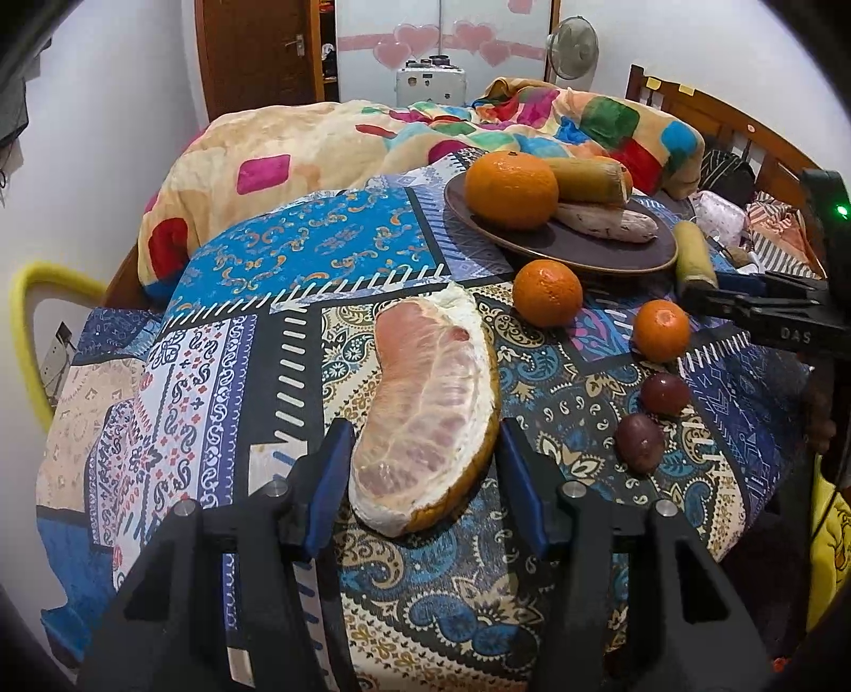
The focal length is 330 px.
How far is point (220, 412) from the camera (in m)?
0.129
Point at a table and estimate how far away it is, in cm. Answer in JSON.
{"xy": [266, 250], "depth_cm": 22.3}
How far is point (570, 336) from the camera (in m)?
0.160
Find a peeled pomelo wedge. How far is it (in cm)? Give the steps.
Pixel: (431, 394)
Edges: (370, 401), (499, 424)
Apparent size = √((499 − 370)² + (424 − 401)²) = 131 px
Physical size ≈ 4.8 cm
Depth = focal length × physical size ÷ apparent size = 330 × 4.8 ÷ 131 = 12.1 cm
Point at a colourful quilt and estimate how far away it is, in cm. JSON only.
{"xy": [319, 143], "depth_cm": 45.9}
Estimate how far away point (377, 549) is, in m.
0.094
